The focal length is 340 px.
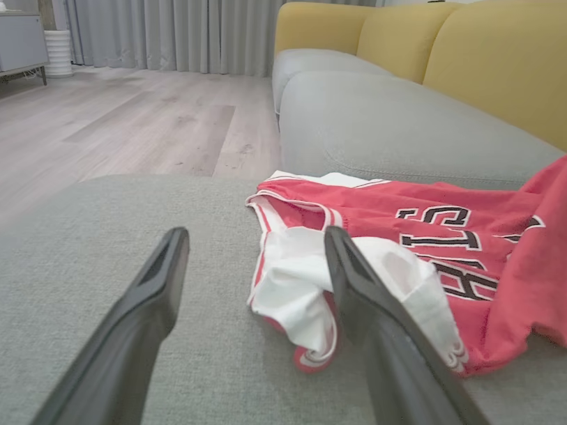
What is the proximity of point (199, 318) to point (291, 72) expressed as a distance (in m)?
1.621

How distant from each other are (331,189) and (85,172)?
45.73 inches

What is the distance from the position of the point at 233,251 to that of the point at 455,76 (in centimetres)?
132.3

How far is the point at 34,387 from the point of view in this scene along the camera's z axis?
0.540 ft

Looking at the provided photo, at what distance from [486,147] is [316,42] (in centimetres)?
222.2

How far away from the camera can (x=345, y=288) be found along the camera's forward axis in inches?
3.36

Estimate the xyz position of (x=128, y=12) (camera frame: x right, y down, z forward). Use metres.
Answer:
(-1.472, -1.918, 3.094)

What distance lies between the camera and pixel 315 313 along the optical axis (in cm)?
16.7

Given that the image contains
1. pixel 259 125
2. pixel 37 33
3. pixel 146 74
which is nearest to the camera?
pixel 259 125

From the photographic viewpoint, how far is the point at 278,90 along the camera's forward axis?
5.835 ft

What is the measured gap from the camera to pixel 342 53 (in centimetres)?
231.7

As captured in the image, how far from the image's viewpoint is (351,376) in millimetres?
187

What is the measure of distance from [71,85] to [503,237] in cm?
298.6

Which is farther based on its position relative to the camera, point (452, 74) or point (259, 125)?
point (259, 125)

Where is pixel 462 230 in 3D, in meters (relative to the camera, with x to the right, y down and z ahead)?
(0.151, 0.015, 0.298)

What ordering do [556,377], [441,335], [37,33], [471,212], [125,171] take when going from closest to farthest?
[441,335], [556,377], [471,212], [125,171], [37,33]

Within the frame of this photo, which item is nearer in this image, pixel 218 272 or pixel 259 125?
pixel 218 272

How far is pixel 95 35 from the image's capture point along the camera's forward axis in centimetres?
316.3

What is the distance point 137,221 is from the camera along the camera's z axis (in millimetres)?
314

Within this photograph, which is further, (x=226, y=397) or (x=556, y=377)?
(x=556, y=377)

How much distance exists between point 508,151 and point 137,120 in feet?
5.687

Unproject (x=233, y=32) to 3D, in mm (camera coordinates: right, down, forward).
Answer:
(-486, -1751, 3252)

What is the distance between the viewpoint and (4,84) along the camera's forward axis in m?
2.350
